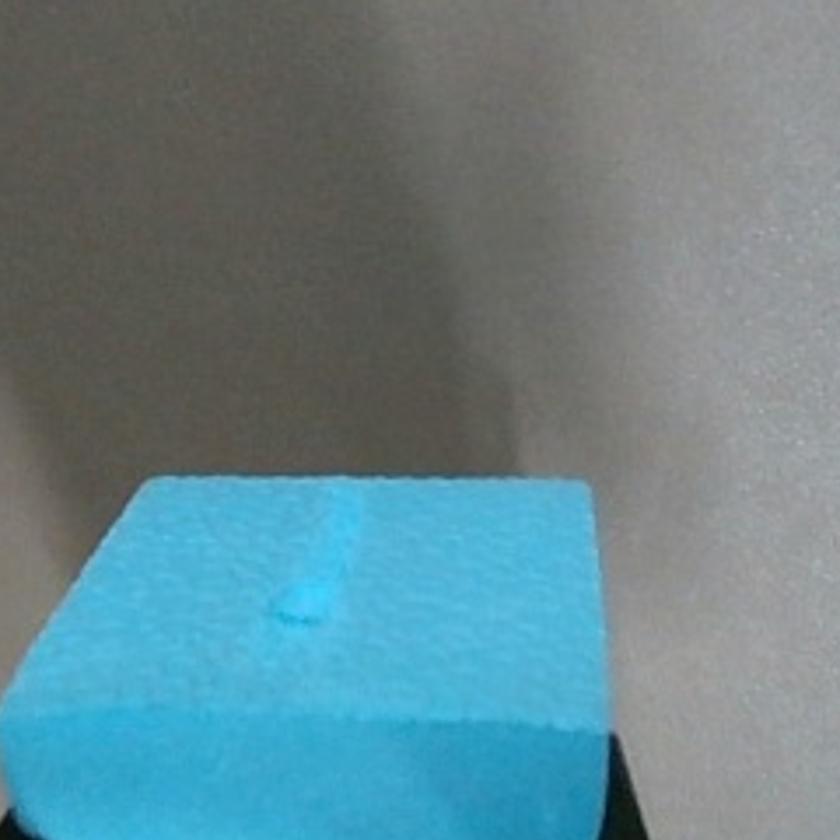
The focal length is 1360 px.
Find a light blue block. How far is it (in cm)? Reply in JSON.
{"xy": [302, 733], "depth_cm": 12.3}
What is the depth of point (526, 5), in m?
0.197
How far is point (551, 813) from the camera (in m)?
0.123
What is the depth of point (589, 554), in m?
0.156
